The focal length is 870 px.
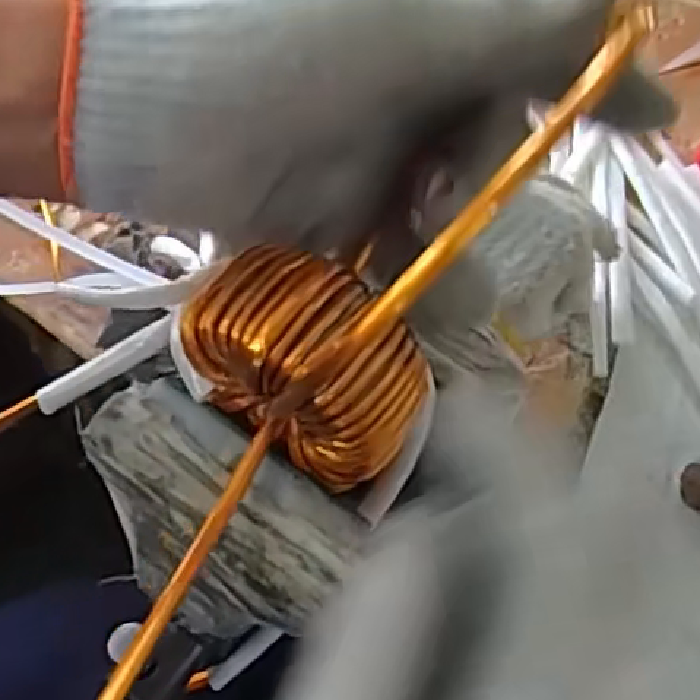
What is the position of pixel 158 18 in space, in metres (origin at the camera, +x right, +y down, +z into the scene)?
(-0.048, -0.083, 0.214)

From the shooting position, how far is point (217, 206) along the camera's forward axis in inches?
9.84

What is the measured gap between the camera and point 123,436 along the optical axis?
275 mm

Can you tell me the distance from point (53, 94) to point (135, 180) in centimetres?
3.0

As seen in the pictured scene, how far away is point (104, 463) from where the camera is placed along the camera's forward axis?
0.277 meters

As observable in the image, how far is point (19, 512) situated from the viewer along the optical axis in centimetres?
116.6

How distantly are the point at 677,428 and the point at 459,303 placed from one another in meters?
0.219

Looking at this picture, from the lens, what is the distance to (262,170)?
0.243 metres

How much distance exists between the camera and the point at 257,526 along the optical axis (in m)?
0.261

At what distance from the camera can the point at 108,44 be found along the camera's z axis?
217 millimetres

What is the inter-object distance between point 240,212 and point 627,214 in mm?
321

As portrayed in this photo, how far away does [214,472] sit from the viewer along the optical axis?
0.268m

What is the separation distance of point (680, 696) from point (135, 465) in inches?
9.75

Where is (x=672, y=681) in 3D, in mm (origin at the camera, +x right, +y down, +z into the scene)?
(133, 136, 373)

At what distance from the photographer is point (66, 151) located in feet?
0.760

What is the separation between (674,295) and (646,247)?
0.034 m

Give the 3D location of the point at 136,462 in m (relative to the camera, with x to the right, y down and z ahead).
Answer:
(-0.067, 0.035, 0.273)
